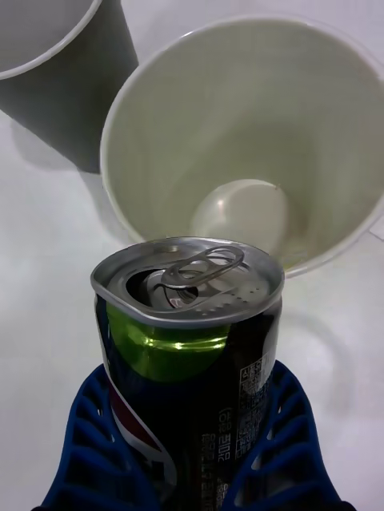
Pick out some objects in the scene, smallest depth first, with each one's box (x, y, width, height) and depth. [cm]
gray bin: [0, 0, 138, 172]; 28.6 cm
white bin: [102, 18, 282, 257]; 34.0 cm

